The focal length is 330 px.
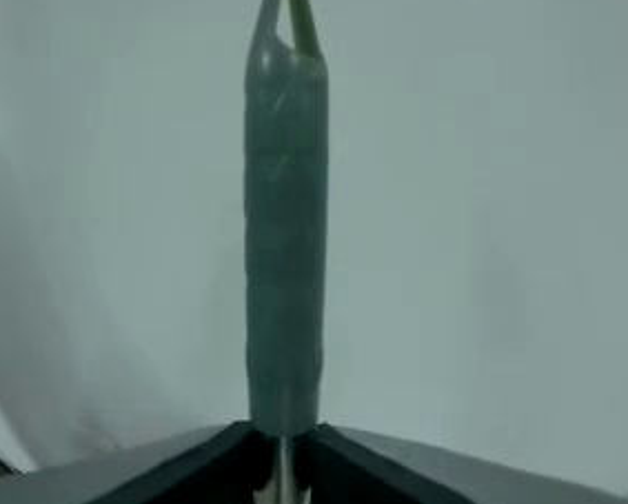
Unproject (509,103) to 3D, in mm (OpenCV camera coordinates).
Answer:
(91, -69, 139)

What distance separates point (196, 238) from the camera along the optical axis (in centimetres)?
19.8

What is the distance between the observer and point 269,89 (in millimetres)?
79

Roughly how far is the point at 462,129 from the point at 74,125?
0.24 metres

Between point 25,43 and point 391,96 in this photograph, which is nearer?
point 391,96

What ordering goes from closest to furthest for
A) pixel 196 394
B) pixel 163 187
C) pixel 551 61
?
1. pixel 551 61
2. pixel 163 187
3. pixel 196 394

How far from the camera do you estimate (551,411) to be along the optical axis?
187mm

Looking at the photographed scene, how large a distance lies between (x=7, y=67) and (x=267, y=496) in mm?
330

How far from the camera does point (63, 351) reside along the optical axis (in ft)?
0.91

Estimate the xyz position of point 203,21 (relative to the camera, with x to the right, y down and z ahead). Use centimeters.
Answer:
(-5.7, -12.3, 15.2)

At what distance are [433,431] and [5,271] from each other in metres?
0.41

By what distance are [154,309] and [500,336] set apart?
22.8 cm

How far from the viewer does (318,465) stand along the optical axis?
9.0cm

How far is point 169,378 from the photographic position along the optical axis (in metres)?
0.25

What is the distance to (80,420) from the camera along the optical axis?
0.32 m

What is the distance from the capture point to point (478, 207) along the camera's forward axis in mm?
159

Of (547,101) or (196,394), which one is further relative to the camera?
(196,394)

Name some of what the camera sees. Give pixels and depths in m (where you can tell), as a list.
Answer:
- white wall (569,36)
- grey-green grip sleeve (285,216): 0.085 m
